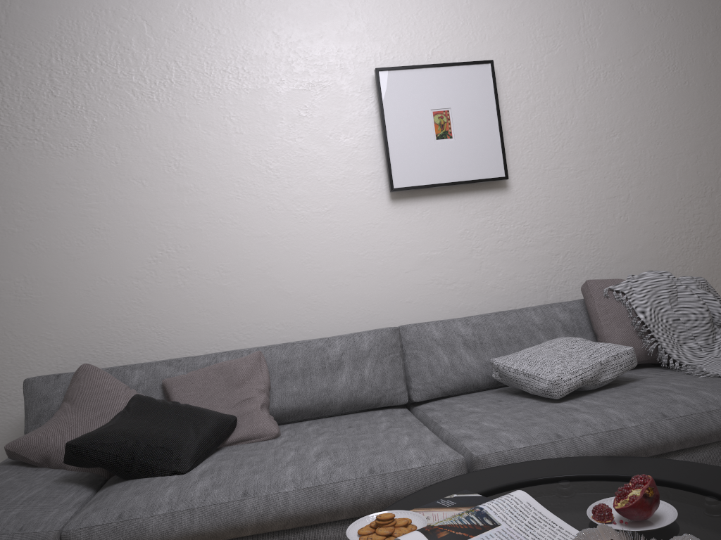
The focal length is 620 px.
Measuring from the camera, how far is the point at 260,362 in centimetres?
243

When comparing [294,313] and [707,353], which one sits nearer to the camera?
[707,353]

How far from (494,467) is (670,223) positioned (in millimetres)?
2106

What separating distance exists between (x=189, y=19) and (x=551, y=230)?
6.43 ft

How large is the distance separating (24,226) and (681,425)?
8.65 feet

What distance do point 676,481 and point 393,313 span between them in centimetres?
169

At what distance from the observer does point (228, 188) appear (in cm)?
281

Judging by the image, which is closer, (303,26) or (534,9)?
(303,26)

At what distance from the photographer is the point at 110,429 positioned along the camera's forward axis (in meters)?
1.97

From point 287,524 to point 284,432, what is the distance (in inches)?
24.5

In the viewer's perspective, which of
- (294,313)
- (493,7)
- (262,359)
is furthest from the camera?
(493,7)

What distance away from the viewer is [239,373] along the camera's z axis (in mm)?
2362

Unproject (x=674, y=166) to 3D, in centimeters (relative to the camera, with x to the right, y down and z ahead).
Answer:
(148, -53, 320)

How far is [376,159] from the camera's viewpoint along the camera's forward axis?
2.93 metres

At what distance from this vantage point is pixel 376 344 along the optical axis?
8.35 ft

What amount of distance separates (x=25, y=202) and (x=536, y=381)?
2.23 metres

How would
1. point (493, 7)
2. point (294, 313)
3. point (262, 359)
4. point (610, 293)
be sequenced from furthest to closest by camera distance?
point (493, 7) > point (294, 313) > point (610, 293) > point (262, 359)

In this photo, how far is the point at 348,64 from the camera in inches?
115

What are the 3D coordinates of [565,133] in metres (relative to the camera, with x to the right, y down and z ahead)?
(0.89, -0.68, 3.10)

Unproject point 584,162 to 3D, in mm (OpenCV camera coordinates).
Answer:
(995, -543, 3116)

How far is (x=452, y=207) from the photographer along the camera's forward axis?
118 inches

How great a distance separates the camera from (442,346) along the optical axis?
261cm
